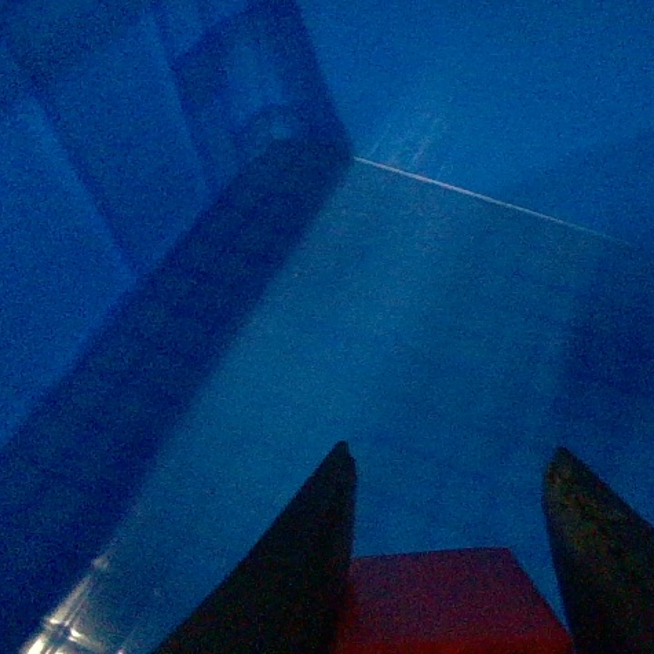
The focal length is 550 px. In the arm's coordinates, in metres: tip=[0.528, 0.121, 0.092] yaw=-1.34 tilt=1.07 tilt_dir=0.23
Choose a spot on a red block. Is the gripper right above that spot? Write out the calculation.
Red block: at (445, 599)
Spot straight below the gripper: (420, 576)
Offset right in the image ≈ -0.002 m
Offset up in the image ≈ -0.024 m
Image right, in the arm's axes = (cos(yaw), sin(yaw)) = (cos(-1.34), sin(-1.34)) = (0.229, -0.973)
Image up, in the arm's axes = (-sin(yaw), cos(yaw)) = (0.973, 0.229)
Move = offset right × image right + offset up × image up = -0.002 × (0.229, -0.973) + (-0.024) × (0.973, 0.229) = (-0.024, -0.004) m
Goal = tip + move = (0.528, 0.121) + (-0.024, -0.004) = (0.504, 0.117) m
Distance to move = √((-0.024)² + (-0.004)²) = 0.024 m
Lined up (within 0.02 m)? 0.024 ≥ 0.02, so no
